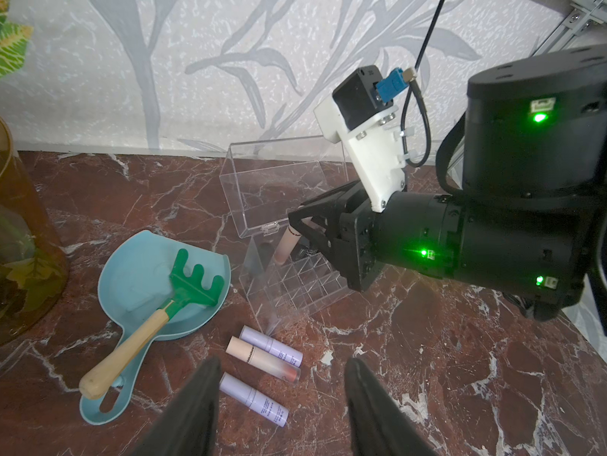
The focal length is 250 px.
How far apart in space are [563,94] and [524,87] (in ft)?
0.04

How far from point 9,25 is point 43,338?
265mm

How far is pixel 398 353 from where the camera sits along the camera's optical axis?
0.39m

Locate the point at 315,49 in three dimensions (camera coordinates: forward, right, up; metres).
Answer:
(0.449, 0.018, 0.291)

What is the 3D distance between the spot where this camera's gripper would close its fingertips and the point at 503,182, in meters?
0.14

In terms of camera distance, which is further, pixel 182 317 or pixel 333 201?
pixel 182 317

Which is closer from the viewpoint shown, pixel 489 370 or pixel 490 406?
pixel 490 406

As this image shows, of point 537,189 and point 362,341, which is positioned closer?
point 537,189

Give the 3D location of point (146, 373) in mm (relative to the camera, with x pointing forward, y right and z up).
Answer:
(260, -170, -147)

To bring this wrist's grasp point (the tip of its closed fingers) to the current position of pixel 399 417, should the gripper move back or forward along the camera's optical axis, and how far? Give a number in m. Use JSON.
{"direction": "back", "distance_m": 0.026}

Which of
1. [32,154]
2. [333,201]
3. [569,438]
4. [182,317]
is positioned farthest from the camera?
[569,438]

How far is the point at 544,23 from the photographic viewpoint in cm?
58.5

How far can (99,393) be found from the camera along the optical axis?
198 millimetres

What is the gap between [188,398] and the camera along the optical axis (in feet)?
0.23

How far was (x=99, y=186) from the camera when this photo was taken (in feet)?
1.18

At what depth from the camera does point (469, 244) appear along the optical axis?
169 mm

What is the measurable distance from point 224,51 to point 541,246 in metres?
0.45

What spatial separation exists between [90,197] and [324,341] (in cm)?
38.7

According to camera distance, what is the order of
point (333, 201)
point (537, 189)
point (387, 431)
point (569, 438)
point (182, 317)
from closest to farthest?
1. point (387, 431)
2. point (537, 189)
3. point (333, 201)
4. point (182, 317)
5. point (569, 438)

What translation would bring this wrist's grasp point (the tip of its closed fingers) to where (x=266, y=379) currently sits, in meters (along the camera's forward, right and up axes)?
(0.208, -0.037, -0.119)

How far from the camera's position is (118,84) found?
369 millimetres

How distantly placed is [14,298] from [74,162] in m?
0.23

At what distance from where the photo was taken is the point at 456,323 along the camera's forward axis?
1.514 feet

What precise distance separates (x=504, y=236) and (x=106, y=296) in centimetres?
36.4

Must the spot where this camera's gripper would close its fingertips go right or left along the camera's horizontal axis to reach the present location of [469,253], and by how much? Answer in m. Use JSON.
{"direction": "right", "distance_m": 0.111}

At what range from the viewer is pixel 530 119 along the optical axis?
0.402ft

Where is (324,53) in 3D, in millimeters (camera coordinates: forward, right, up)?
(460, 35, 292)
